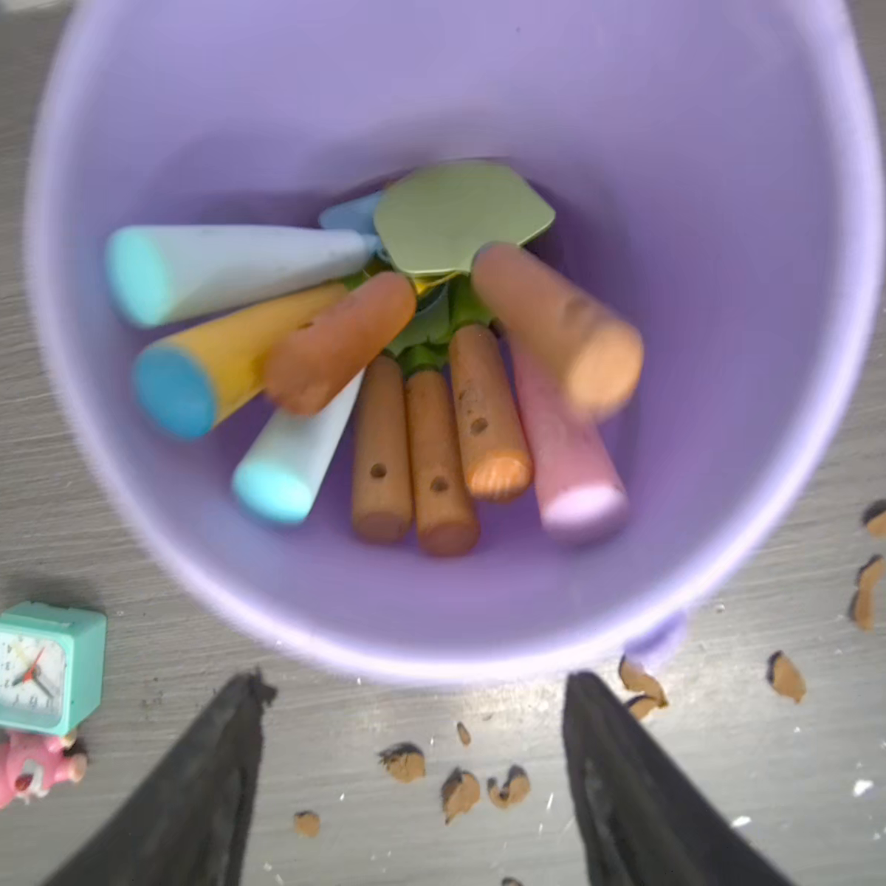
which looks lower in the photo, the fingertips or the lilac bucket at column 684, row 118 the fingertips
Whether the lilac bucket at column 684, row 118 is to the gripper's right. yes
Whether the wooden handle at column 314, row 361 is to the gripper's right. no
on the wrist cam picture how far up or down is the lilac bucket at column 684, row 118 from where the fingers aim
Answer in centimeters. up 10 cm
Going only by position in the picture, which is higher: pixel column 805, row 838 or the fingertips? the fingertips
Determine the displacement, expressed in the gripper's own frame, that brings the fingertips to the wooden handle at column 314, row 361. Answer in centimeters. left 3 cm; up 4 cm; forward 7 cm
